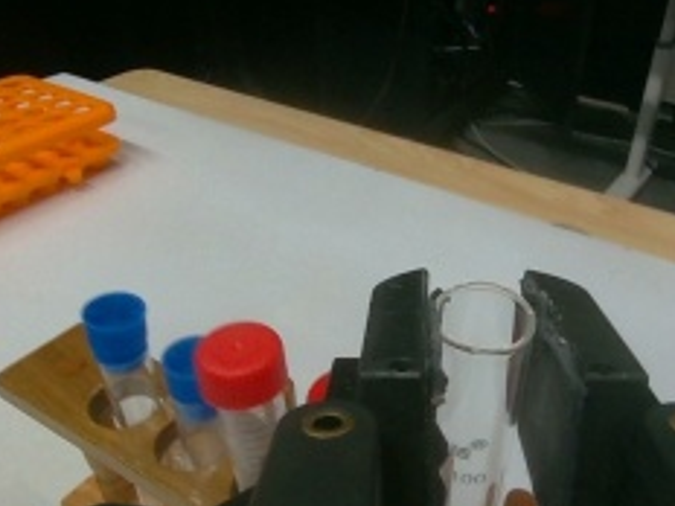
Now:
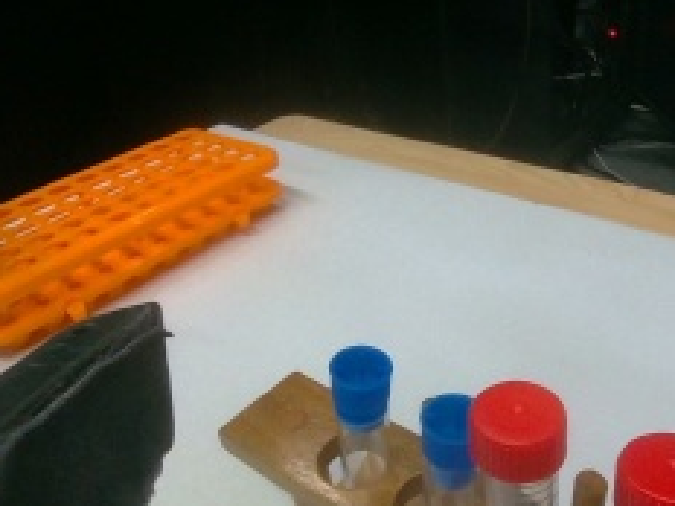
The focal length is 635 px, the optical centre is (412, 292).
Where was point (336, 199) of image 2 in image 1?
[178, 157]
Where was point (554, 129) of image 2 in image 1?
[432, 100]
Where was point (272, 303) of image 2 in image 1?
[98, 261]
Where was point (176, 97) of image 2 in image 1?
[24, 39]
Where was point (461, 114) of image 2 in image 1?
[339, 80]
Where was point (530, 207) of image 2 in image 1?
[371, 174]
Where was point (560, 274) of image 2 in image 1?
[388, 238]
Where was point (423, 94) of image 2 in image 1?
[301, 56]
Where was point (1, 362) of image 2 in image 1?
out of view
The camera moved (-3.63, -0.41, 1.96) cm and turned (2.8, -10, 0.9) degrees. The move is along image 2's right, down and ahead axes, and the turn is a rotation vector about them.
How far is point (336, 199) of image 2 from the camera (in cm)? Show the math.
In image 1: (178, 157)
Lens distortion: small
Corrected for the turn = (178, 157) rotated by (-2.8, 10, -0.9) degrees = (297, 197)
Parallax in x = 297 - 336 = -39 px
Pixels from centre = 297 - 412 = -115 px
Depth = (focal length * move right - pixels from centre * move ahead) / parallax = (635 * (-3.63) - (-115) * 1.96) / (-39) = (-2305.05 - (-225.4)) / (-39) = -2079.65 / (-39) = 53.3 cm
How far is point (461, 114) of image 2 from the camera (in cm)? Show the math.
In image 1: (339, 80)
Lens distortion: small
Corrected for the turn = (339, 80) rotated by (-2.8, 10, -0.9) degrees = (447, 115)
Parallax in x = 447 - 461 = -14 px
Pixels from centre = 447 - 412 = 35 px
Depth = (focal length * move right - pixels from centre * move ahead) / parallax = (635 * (-3.63) - 35 * 1.96) / (-14) = (-2305.05 - 68.6) / (-14) = -2373.65 / (-14) = 169.5 cm
